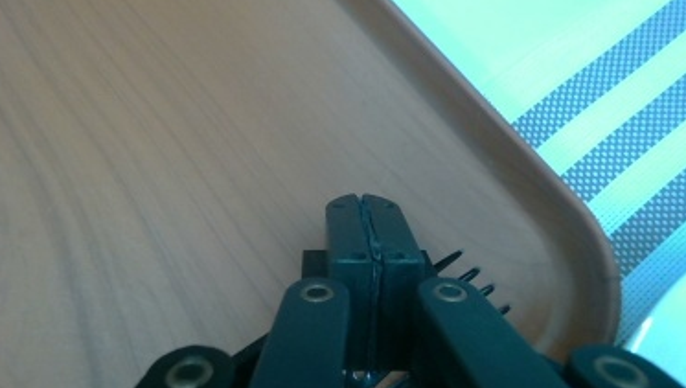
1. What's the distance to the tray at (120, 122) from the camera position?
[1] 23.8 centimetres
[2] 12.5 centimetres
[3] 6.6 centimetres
2
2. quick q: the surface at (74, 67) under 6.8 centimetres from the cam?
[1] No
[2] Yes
1
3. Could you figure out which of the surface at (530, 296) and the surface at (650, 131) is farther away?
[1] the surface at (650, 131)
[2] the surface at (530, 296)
1
